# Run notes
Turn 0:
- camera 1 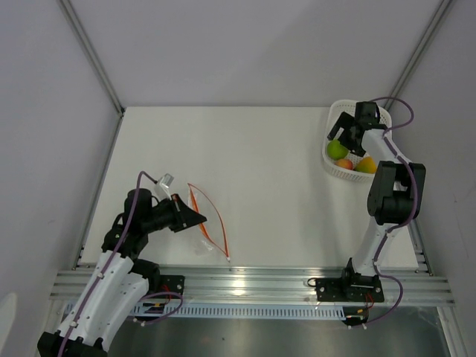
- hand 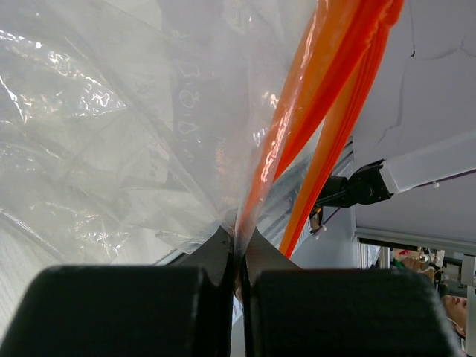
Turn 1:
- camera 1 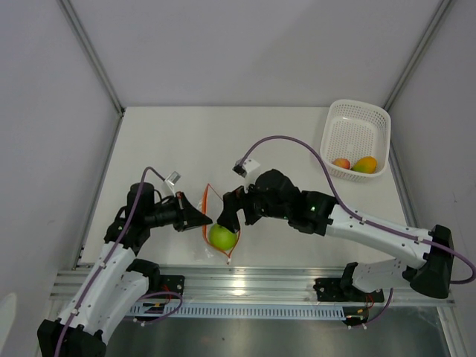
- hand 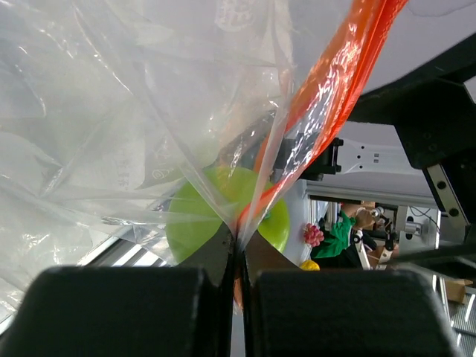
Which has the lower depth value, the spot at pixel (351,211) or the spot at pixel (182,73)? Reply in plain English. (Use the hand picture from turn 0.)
The nearer one is the spot at pixel (182,73).
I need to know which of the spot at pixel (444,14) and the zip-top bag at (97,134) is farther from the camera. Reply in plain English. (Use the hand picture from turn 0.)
The spot at pixel (444,14) is further.
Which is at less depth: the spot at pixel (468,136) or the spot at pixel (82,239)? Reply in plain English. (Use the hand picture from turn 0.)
The closer one is the spot at pixel (82,239).
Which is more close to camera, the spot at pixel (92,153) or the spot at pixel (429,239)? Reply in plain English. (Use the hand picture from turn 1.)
The spot at pixel (92,153) is closest.
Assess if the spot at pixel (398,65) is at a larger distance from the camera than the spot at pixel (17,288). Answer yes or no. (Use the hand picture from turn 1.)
Yes.
